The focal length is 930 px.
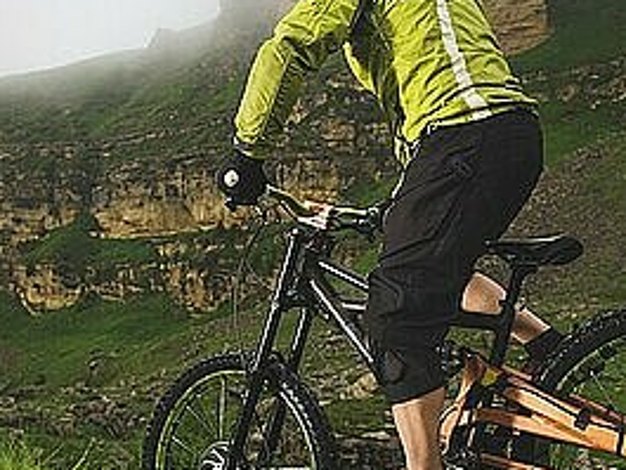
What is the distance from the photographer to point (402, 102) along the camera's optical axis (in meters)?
4.29

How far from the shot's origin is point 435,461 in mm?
4011

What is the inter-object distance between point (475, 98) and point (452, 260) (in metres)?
0.72

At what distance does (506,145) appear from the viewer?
158 inches

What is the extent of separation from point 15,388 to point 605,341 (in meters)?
70.7

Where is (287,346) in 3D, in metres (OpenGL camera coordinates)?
(-0.14, -0.59, -4.97)

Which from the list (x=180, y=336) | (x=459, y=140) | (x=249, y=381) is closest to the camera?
(x=459, y=140)

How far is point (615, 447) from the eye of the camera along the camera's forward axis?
3.79 m

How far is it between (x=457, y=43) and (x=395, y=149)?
0.64 metres

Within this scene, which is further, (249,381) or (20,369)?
(20,369)

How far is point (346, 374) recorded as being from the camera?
2961cm

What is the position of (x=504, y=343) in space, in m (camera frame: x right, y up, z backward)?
(0.84, -0.48, -4.13)

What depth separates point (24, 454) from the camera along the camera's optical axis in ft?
26.1

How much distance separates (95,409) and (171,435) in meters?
37.4

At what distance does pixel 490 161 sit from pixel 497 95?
0.31m

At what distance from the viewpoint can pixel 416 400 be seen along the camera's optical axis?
3.98m

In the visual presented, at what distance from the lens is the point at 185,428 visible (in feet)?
17.3

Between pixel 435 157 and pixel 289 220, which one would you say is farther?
pixel 289 220

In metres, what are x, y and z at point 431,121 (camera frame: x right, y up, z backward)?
(0.52, 0.50, -4.09)

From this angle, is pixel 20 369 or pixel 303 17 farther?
pixel 20 369

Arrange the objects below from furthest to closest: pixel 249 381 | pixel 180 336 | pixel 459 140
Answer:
pixel 180 336 > pixel 249 381 > pixel 459 140

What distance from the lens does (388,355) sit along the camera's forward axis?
13.3ft

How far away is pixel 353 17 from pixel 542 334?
5.63ft
